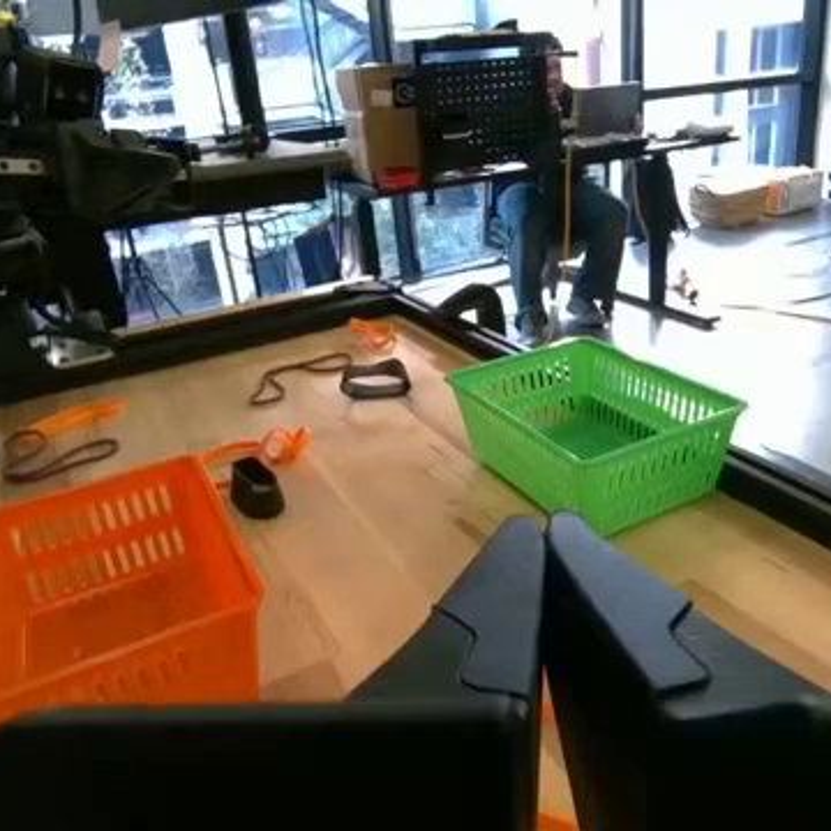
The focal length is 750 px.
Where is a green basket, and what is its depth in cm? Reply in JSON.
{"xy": [601, 430], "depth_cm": 49.8}
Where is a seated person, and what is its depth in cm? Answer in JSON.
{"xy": [555, 197], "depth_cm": 293.8}
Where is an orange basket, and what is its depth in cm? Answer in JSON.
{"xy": [93, 578], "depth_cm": 38.2}
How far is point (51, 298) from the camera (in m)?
0.70
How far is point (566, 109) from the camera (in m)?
2.66
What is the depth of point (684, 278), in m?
3.62
